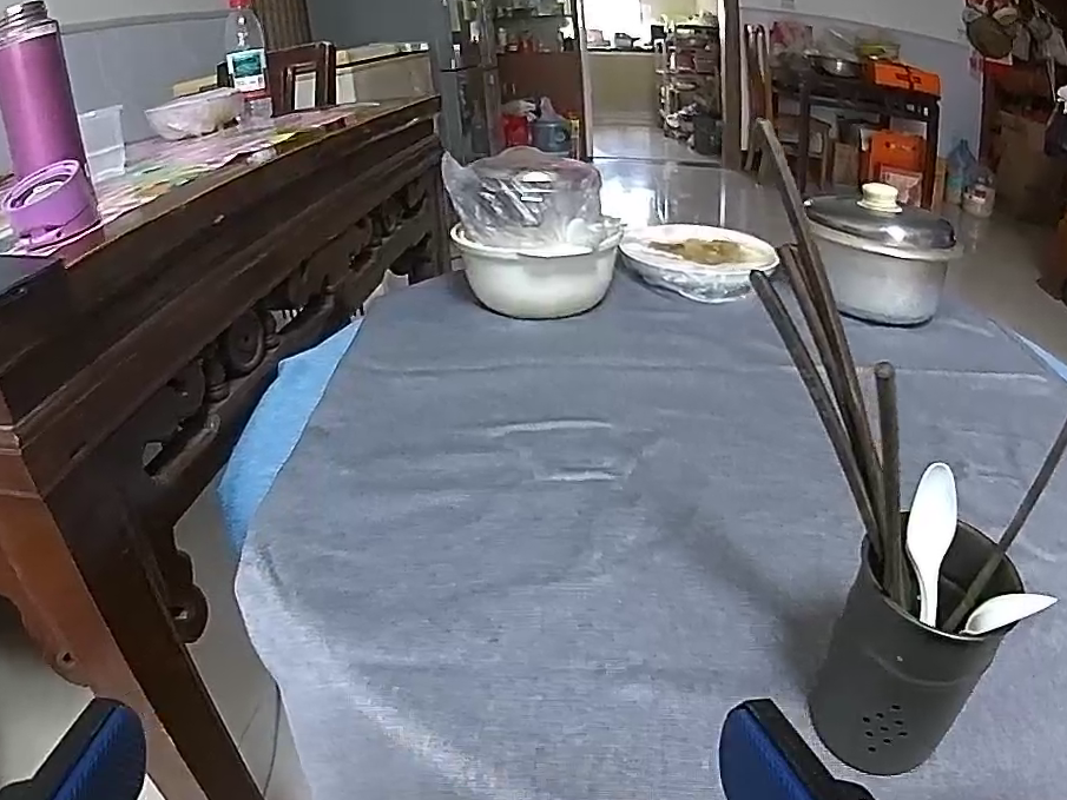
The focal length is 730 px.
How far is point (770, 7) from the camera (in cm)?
349.3
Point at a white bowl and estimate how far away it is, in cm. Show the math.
Location: (518, 282)
Edges: (465, 270), (611, 278)
Apparent size = √((611 - 465)² + (278 - 270)²) = 146 px
Physical size ≈ 15.2 cm
Distance = focal length × physical size / apparent size = 730 × 15.2 / 146 = 76.0 cm
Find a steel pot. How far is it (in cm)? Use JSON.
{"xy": [884, 250], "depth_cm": 61.0}
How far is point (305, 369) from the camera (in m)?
0.661
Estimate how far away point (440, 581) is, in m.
0.428
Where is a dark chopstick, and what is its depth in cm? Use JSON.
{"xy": [766, 288], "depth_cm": 25.8}
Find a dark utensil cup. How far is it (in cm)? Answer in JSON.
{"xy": [890, 692], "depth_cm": 25.3}
